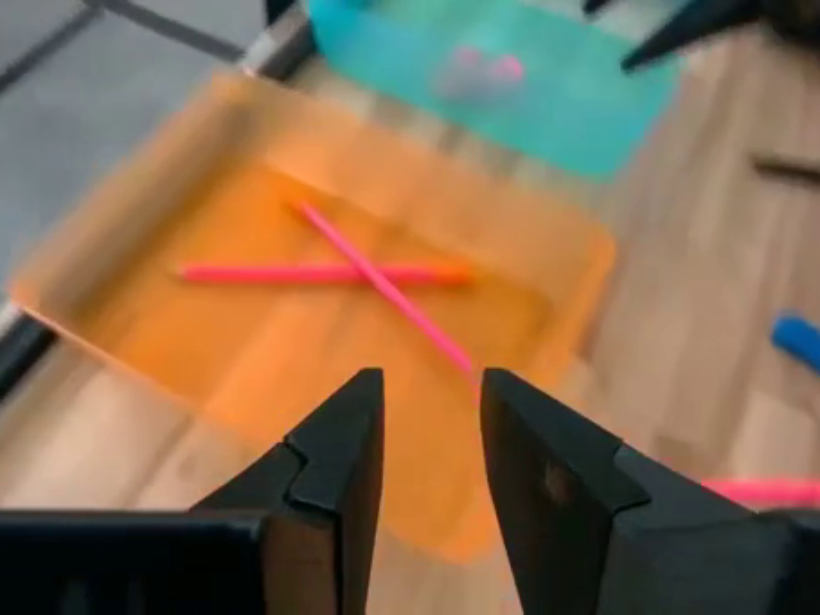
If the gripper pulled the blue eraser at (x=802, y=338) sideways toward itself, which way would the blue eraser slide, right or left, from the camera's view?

Left.

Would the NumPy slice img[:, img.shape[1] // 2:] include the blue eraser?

Yes.

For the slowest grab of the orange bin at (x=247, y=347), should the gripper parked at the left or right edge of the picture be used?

Right.

